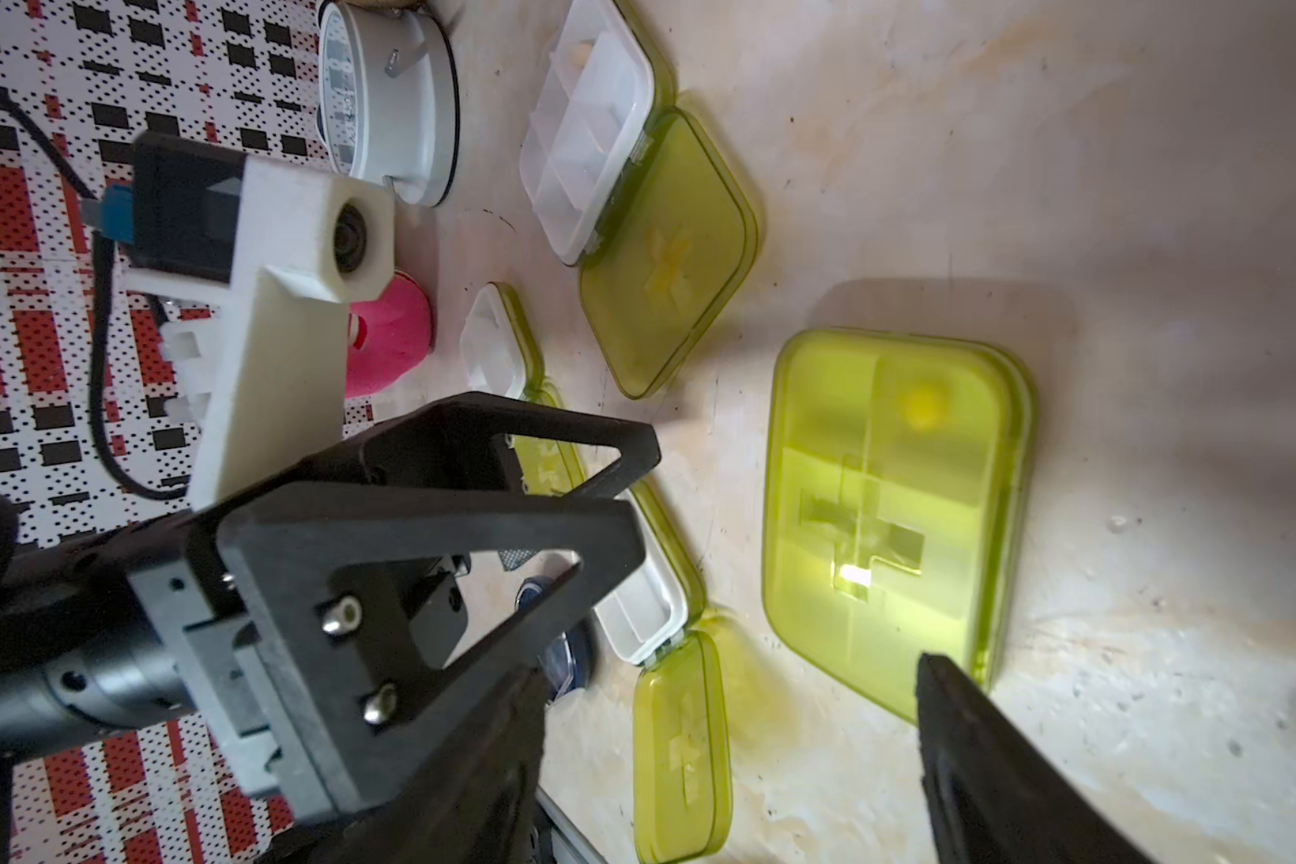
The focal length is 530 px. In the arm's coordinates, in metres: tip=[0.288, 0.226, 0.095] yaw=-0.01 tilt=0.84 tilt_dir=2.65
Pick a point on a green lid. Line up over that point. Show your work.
Green lid: at (901, 416)
Going straight down, the gripper lands at: (897, 590)
Error right in the image: about 0.000 m
Error up in the image: about 0.043 m
Image right, in the arm's axes = (cos(yaw), sin(yaw)) = (cos(-0.01), sin(-0.01)) = (1.000, -0.010)
Image up, in the arm's axes = (-sin(yaw), cos(yaw)) = (0.010, 1.000)
Move = error right * image right + error up * image up = 0.000 * (1.000, -0.010) + 0.043 * (0.010, 1.000) = (0.000, 0.043) m
Goal = tip + move = (0.288, 0.226) + (0.000, 0.043) = (0.288, 0.269) m
Distance to move = sqrt(0.000^2 + 0.043^2) = 0.043 m
Lined up to begin with (within 0.02 m)? 0.043 >= 0.02, so no
